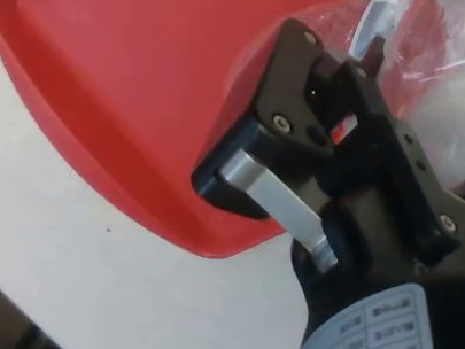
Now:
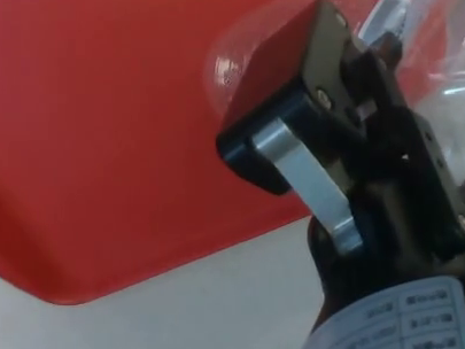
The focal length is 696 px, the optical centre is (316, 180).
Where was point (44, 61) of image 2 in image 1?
[166, 49]
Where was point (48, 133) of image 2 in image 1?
[179, 111]
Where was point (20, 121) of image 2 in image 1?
[156, 102]
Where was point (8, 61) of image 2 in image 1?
[139, 52]
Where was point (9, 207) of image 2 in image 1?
[158, 175]
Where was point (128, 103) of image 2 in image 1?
[238, 80]
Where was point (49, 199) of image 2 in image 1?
[189, 167]
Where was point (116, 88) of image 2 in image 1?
[226, 67]
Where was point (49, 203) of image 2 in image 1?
[189, 171]
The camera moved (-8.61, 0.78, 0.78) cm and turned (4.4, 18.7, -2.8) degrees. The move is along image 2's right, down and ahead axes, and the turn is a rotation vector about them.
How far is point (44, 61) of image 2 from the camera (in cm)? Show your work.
Same point in image 1: (166, 49)
Lens distortion: small
Corrected for the turn = (166, 49) rotated by (-4.4, -18.7, 2.8) degrees = (-89, 76)
Parallax in x = -89 - 44 = -133 px
Pixels from centre = -89 - 316 = -405 px
Depth = (focal length * move right - pixels from centre * move ahead) / parallax = (696 * (-8.61) - (-405) * 0.78) / (-133) = (-5992.56 - (-315.9)) / (-133) = -5676.66 / (-133) = 42.7 cm
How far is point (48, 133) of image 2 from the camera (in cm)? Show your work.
Same point in image 1: (179, 111)
Lens distortion: small
Corrected for the turn = (179, 111) rotated by (-4.4, -18.7, 2.8) degrees = (-79, 146)
Parallax in x = -79 - 48 = -127 px
Pixels from centre = -79 - 316 = -395 px
Depth = (focal length * move right - pixels from centre * move ahead) / parallax = (696 * (-8.61) - (-395) * 0.78) / (-127) = (-5992.56 - (-308.1)) / (-127) = -5684.46 / (-127) = 44.8 cm
